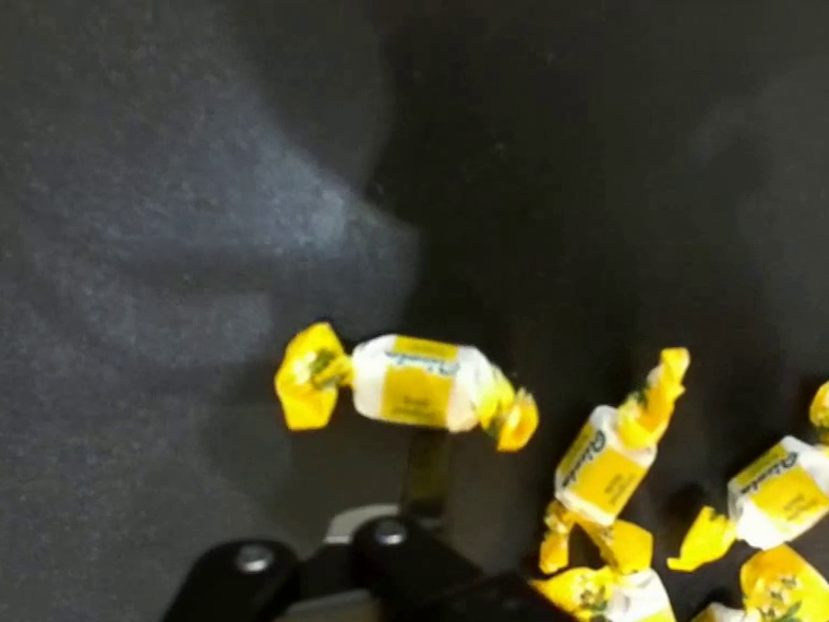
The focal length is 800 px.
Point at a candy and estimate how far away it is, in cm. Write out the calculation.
Pixel: (425, 383)
Edge pixels: (276, 373), (532, 398)
Span in the image = √((532 - 276)² + (398 - 373)²) = 257 px
Real span ≈ 5.1 cm
Depth = focal length × real span / span in the image = 800 × 5.1 / 257 = 15.9 cm
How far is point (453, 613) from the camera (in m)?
0.092
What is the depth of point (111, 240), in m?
0.151
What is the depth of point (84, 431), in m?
0.164
